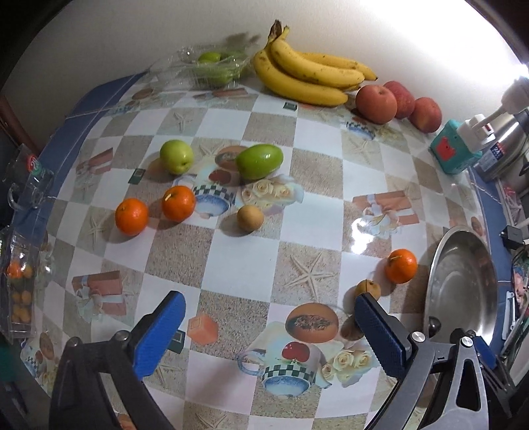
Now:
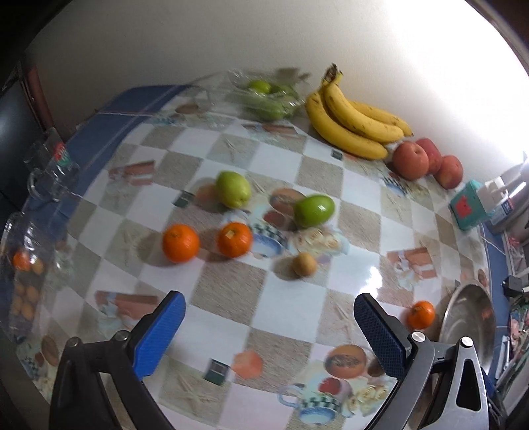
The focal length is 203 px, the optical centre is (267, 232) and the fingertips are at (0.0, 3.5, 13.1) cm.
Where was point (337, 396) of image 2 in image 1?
[307, 363]
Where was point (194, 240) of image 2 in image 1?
[142, 210]
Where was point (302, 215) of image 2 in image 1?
[242, 166]
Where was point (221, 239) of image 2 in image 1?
[163, 205]
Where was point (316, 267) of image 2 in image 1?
[263, 218]
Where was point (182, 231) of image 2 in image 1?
[130, 204]
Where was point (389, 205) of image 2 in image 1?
[352, 149]
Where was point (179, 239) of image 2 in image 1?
[127, 211]
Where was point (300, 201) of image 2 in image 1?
[241, 153]
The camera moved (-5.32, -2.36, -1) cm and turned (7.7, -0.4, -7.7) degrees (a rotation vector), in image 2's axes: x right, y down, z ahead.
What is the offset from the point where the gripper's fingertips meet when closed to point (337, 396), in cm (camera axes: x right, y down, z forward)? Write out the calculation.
Match in image 1: (307, 363)
Lens distortion: too large to triangulate
Depth: about 15.3 cm
Right of the camera: about 7.4 cm
Down from the camera: about 17.3 cm
From the fingertips = (right, down, depth) - fingertips = (7.4, 17.3, 15.3) - (0.0, 3.5, 13.1) = (7.4, 13.8, 2.2) cm
Would closing now pinch that exact spot? no
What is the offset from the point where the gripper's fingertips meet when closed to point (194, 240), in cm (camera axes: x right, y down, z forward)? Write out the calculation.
Match in image 1: (142, 210)
Lens distortion: too large to triangulate
Depth: about 19.2 cm
Right of the camera: about -7.3 cm
Down from the camera: about 0.7 cm
From the fingertips = (right, down, depth) - fingertips = (-7.3, 0.7, 19.2) - (0.0, 3.5, 13.1) = (-7.3, -2.8, 6.1) cm
Would closing now pinch that exact spot? no
